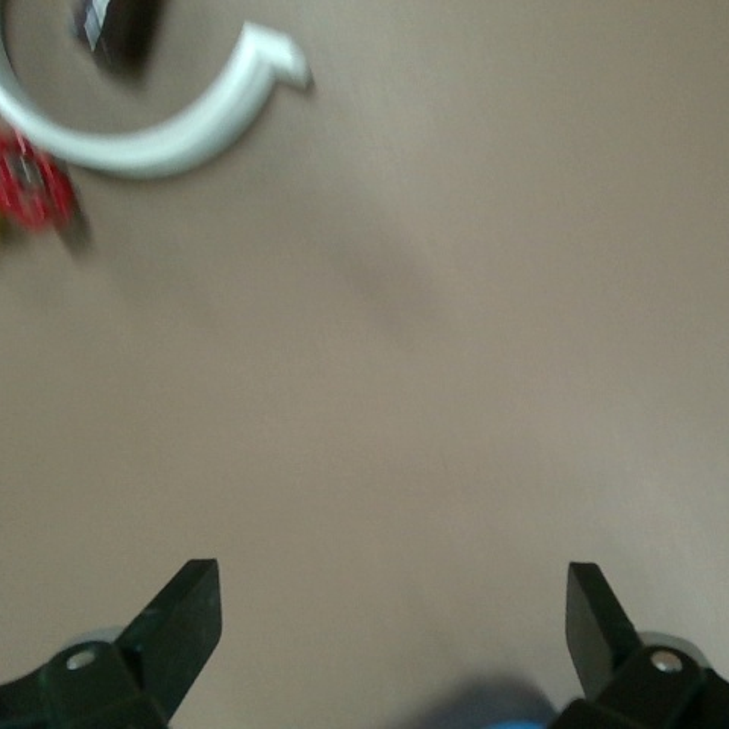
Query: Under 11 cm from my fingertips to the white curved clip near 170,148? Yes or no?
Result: No
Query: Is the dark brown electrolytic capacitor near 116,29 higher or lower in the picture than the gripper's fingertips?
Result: Higher
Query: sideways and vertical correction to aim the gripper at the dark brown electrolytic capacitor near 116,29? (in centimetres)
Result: 15.0 cm to the left; 22.4 cm up
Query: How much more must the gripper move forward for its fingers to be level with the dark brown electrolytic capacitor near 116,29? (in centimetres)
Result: 15.3 cm
